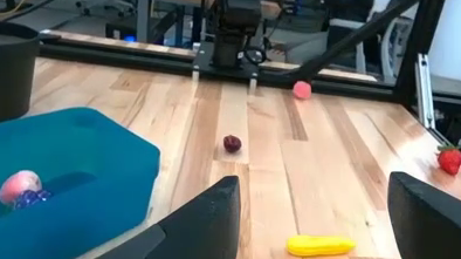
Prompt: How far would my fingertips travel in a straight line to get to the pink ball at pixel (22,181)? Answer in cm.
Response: 31.0 centimeters

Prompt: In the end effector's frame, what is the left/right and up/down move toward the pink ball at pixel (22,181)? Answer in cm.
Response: left by 22.8 centimeters, down by 9.9 centimeters

